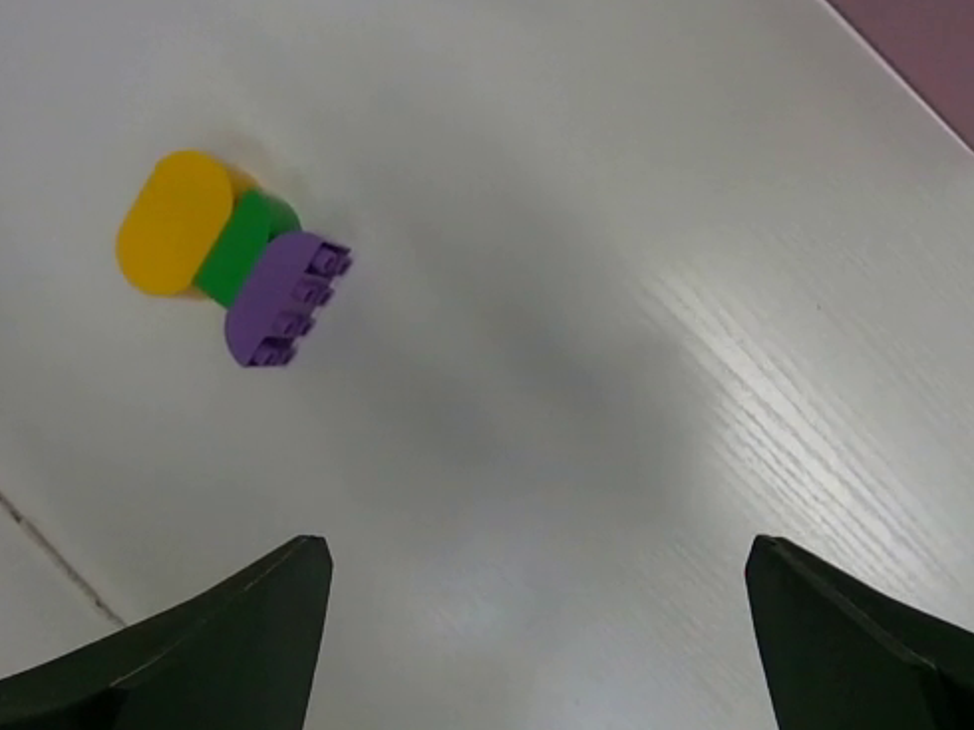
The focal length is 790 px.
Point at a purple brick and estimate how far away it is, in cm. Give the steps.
Pixel: (287, 285)
Edge pixels: (242, 365), (319, 237)
Span in pixels = √((319 − 242)² + (365 − 237)²) = 149 px
True span ≈ 6.2 cm
Distance = focal length × true span / span in pixels = 790 × 6.2 / 149 = 32.9 cm
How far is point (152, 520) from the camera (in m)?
0.367
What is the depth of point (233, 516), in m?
0.362
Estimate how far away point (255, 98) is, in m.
0.338
